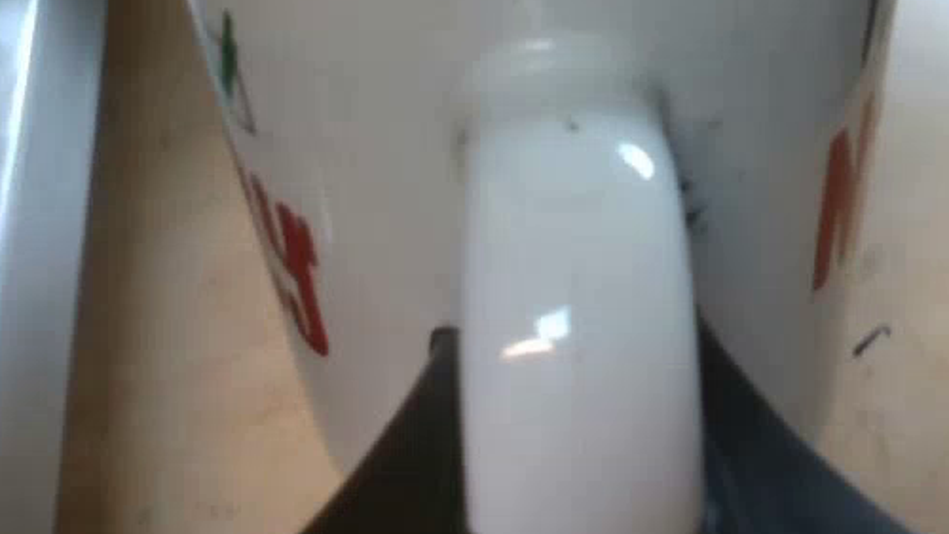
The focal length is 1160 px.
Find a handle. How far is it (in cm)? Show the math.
Pixel: (581, 411)
Edge pixels: (464, 313), (693, 313)
Size in the image = 693 − 464 = 229 px
Physical size ≈ 1.8 cm
Distance = focal length × physical size / size in the image = 1160 × 1.8 / 229 = 9.1 cm
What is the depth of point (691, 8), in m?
0.111
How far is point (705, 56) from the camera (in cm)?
11.5
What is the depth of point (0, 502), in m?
0.171
